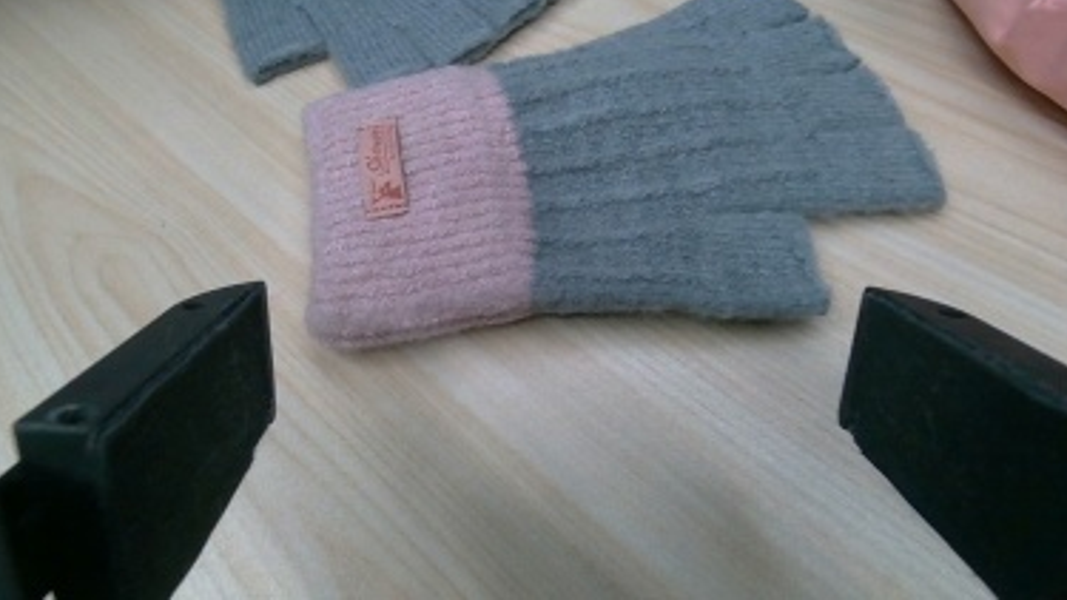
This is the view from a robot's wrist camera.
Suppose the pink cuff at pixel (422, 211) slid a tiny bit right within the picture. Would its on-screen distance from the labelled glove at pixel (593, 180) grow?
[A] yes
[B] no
[B] no

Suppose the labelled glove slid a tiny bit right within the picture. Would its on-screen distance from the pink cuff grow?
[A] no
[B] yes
[B] yes

